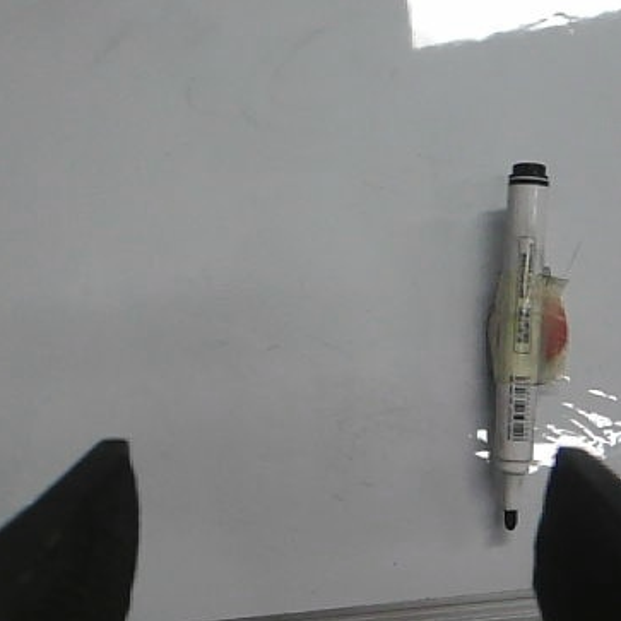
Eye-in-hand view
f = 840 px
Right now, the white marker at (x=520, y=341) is 21 centimetres from the gripper tips.
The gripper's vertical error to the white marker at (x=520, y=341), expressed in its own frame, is 7 centimetres down.
